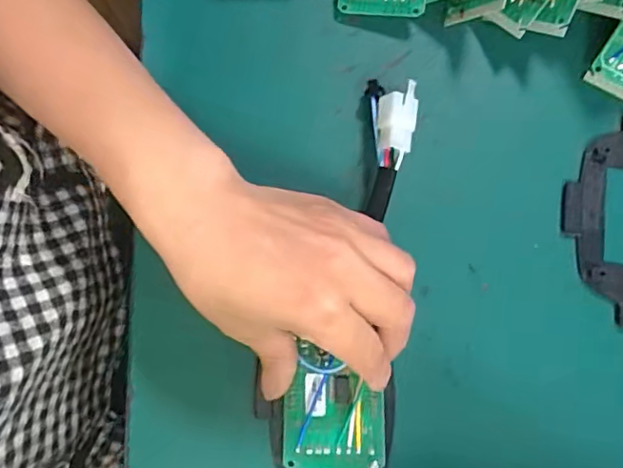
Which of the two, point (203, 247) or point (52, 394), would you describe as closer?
point (203, 247)

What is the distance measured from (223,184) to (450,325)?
5.66 inches

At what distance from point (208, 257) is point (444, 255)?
137 mm

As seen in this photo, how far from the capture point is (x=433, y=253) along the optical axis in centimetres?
29.5

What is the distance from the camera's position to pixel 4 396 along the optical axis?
0.806 ft

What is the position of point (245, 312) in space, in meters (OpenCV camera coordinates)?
(-0.028, 0.031, 0.225)

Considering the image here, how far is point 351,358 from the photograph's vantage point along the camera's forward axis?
235 mm

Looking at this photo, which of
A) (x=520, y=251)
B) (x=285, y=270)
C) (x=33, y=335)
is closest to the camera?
(x=285, y=270)

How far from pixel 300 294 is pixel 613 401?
18.8cm

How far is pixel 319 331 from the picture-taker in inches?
8.65

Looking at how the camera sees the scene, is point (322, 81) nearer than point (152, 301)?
No

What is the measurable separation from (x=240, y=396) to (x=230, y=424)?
0.015 m

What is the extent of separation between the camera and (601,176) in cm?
30.0

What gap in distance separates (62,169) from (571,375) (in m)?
0.313

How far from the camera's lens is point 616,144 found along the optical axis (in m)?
0.301

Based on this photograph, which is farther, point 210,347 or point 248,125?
point 248,125

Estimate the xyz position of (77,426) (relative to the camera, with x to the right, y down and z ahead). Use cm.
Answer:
(-14.5, 11.8, 34.0)

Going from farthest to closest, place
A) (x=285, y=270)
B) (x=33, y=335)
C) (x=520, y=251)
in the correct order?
1. (x=520, y=251)
2. (x=33, y=335)
3. (x=285, y=270)

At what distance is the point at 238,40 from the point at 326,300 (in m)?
0.180

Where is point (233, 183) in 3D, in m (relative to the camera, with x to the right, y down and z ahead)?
(-0.035, -0.023, 0.238)

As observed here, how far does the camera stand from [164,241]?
226 millimetres

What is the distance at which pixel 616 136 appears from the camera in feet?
0.991

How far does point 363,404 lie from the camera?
0.274m
